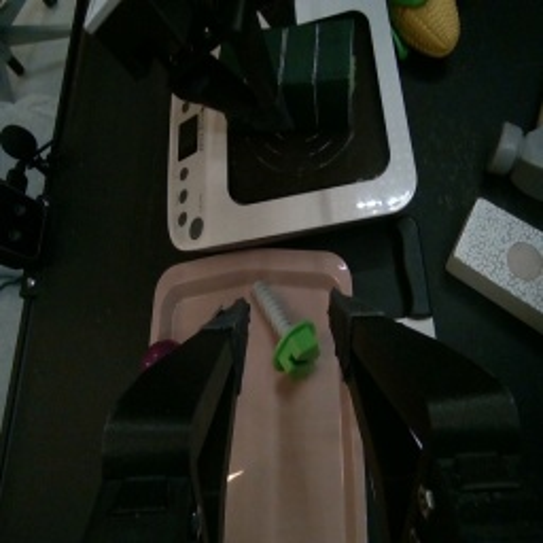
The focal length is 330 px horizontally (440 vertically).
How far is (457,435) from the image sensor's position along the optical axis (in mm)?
70
